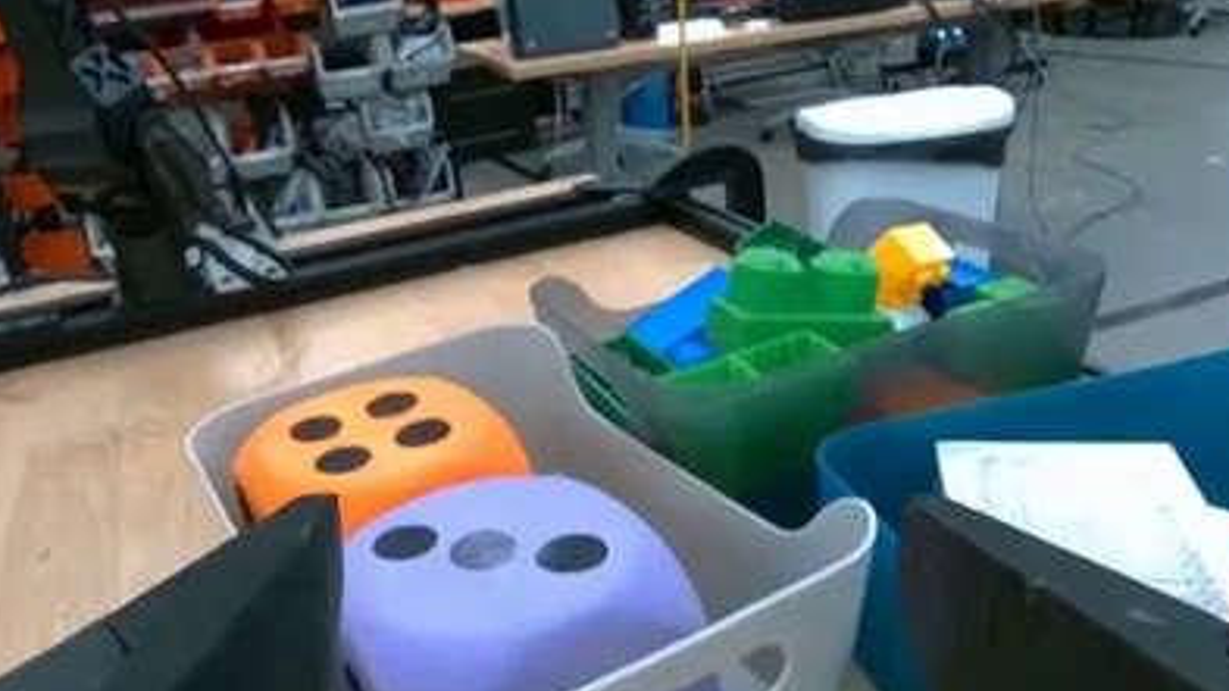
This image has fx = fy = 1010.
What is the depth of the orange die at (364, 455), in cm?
30.8
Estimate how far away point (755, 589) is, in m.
0.29
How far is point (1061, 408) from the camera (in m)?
0.32
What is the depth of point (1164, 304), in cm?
259.2
